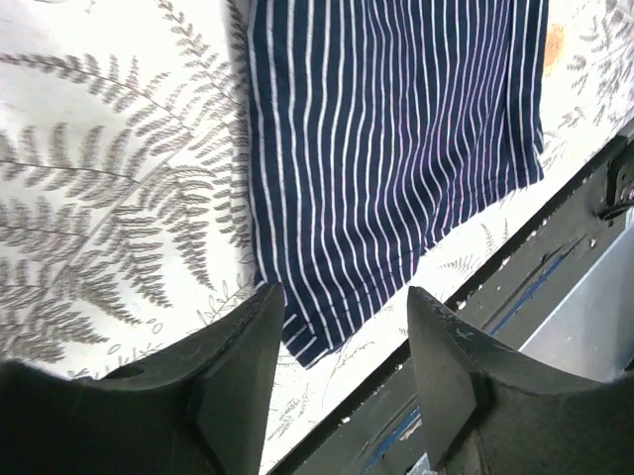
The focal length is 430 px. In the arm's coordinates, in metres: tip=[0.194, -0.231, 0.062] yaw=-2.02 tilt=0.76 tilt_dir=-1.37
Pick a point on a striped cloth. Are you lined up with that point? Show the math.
Striped cloth: pixel (395, 94)
Where the gripper would land, going straight down: (277, 247)
Gap right in the image ≈ 0.063 m
Gap up in the image ≈ 0.059 m
Image right, in the arm's axes = (cos(yaw), sin(yaw)) = (cos(-2.02), sin(-2.02)) = (-0.434, -0.901)
Image up, in the arm's axes = (-sin(yaw), cos(yaw)) = (0.901, -0.434)
Move = gap right · image right + gap up · image up = 0.063 · (-0.434, -0.901) + 0.059 · (0.901, -0.434) = (0.026, -0.082) m
Goal = tip + move = (0.194, -0.231) + (0.026, -0.082) = (0.220, -0.313) m
Length of the move = √(0.026² + (-0.082)²) = 0.086 m
Lined up (within 0.02 m)? 0.086 ≥ 0.02, so no
